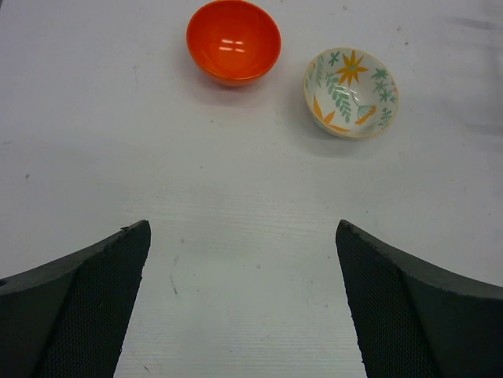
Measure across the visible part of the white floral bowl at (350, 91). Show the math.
Physical span ≈ 11.0 cm
Edges: (350, 49), (350, 137)
Span in pixels = 137 − 49 = 88 px
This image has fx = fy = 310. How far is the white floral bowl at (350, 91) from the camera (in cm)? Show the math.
Depth = focal length × physical span / span in pixels = 310 × 11.0 / 88 = 38.8 cm
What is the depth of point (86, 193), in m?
0.352
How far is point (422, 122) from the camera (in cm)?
43.5
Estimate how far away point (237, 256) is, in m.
0.357
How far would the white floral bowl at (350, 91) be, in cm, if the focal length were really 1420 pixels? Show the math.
Depth = focal length × physical span / span in pixels = 1420 × 11.0 / 88 = 177.5 cm
